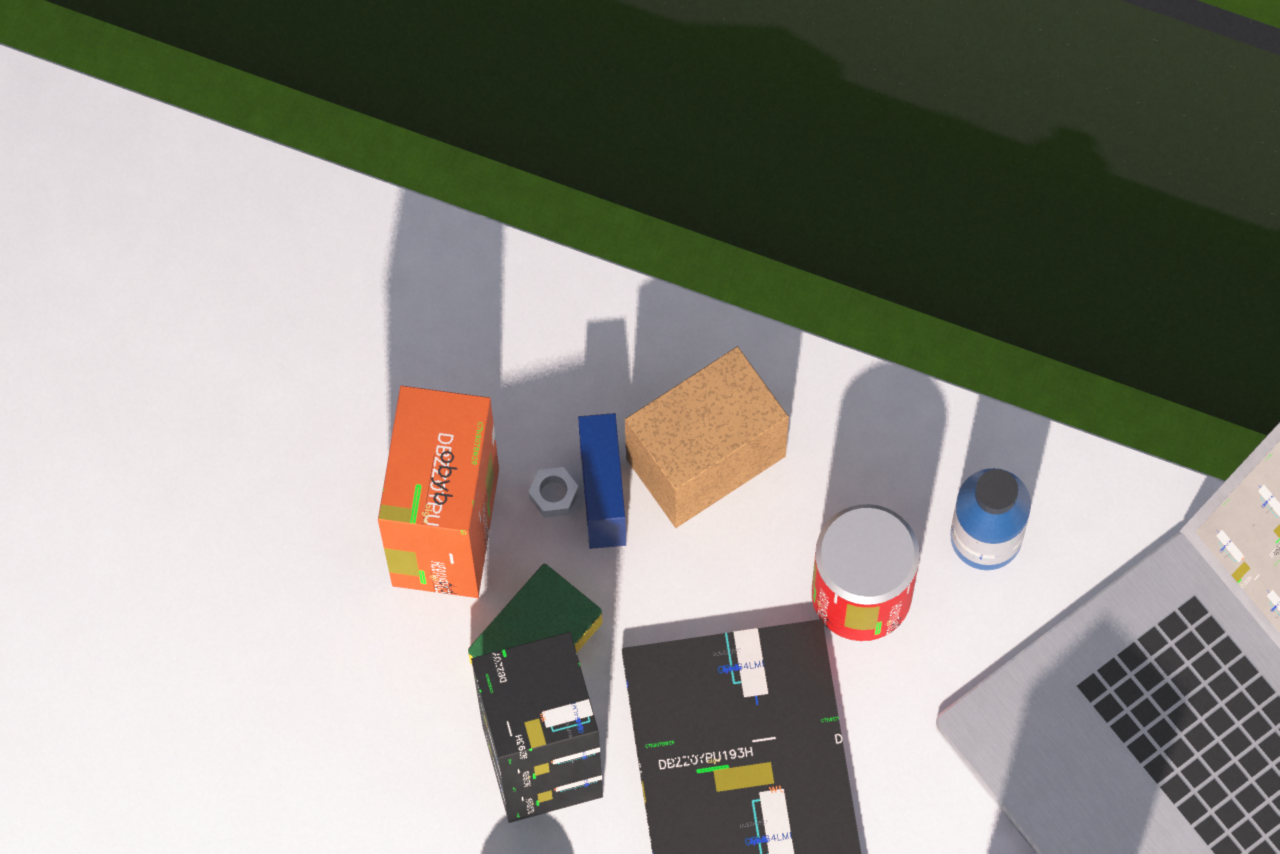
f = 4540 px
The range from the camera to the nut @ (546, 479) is 3.34 m.
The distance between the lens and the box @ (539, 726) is 3.09 m.
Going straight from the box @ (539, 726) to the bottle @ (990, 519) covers 0.38 m.
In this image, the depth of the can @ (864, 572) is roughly 3.22 m.
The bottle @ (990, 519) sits 3.24 m from the camera.
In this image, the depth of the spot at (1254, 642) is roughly 3.30 m.
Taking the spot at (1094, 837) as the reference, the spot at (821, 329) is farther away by 0.86 m.
